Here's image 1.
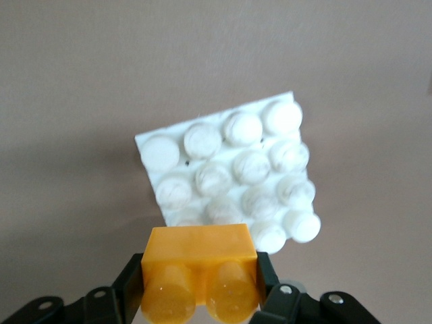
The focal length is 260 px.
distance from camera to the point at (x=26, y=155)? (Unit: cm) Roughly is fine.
19 cm
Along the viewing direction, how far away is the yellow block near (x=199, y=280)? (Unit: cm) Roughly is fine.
14 cm
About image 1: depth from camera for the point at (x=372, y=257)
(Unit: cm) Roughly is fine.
27 cm
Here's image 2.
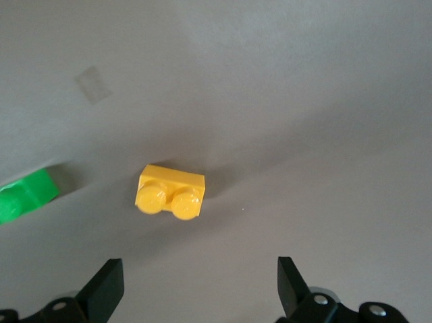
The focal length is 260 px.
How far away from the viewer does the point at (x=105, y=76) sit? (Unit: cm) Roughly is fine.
25 cm
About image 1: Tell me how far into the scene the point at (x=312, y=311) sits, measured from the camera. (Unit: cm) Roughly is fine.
10 cm
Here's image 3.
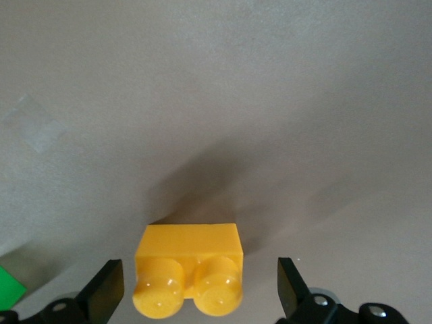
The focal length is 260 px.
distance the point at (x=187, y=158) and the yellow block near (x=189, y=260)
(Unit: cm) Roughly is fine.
6 cm
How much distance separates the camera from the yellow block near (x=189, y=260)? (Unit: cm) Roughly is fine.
15 cm
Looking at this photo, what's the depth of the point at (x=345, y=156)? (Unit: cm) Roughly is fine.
18 cm
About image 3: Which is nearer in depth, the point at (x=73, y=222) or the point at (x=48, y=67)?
the point at (x=48, y=67)
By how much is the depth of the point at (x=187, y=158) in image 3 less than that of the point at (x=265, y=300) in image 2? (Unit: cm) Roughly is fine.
16 cm
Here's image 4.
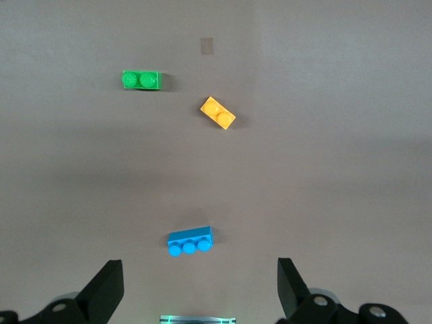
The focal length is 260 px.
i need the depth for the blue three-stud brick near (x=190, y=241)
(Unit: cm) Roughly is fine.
55 cm
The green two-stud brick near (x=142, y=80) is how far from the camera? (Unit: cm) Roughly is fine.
46 cm
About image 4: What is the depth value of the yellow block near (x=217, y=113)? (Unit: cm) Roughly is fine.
49 cm
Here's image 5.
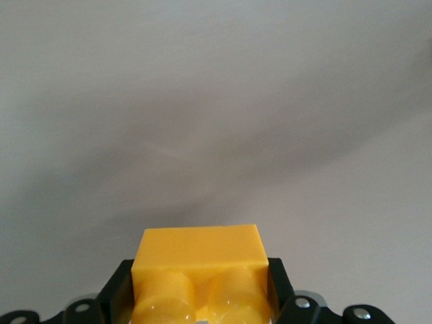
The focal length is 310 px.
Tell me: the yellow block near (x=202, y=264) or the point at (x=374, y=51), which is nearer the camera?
the yellow block near (x=202, y=264)
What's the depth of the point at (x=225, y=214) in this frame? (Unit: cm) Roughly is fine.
27 cm
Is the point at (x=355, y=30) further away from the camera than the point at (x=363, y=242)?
no
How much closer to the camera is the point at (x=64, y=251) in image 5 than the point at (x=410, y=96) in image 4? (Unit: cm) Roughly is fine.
26 cm
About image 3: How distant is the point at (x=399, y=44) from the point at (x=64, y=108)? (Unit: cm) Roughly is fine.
21 cm
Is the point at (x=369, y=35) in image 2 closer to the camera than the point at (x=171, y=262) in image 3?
no
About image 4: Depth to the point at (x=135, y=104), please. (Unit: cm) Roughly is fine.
52 cm
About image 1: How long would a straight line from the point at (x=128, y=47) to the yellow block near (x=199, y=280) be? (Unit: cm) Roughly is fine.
16 cm
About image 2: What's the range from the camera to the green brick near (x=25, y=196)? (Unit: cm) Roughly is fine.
23 cm
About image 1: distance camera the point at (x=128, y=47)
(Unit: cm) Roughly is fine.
18 cm
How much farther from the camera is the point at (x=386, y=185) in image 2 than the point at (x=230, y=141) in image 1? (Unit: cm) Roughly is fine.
11 cm
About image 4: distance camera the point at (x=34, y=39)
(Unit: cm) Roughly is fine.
49 cm
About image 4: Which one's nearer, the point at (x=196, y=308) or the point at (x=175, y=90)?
the point at (x=175, y=90)
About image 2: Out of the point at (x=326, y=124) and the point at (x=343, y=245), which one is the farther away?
the point at (x=343, y=245)
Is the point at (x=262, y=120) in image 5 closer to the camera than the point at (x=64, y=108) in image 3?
no
